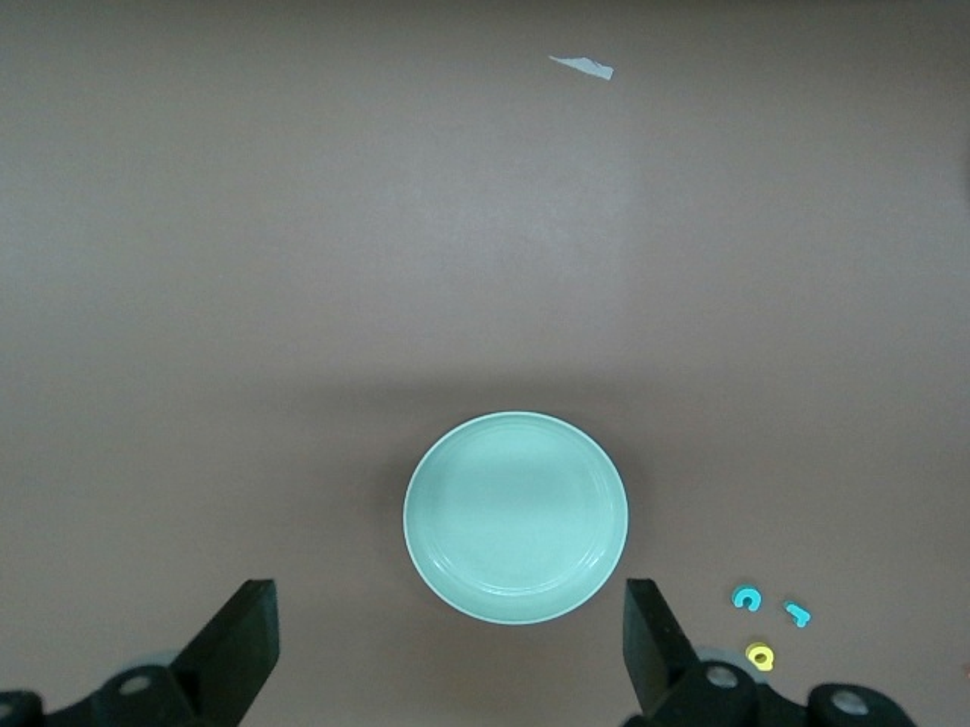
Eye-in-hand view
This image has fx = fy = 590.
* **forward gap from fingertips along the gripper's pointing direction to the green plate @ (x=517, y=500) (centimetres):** 36.7
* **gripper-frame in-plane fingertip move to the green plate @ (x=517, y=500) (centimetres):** right: 3.5 / down: 9.0
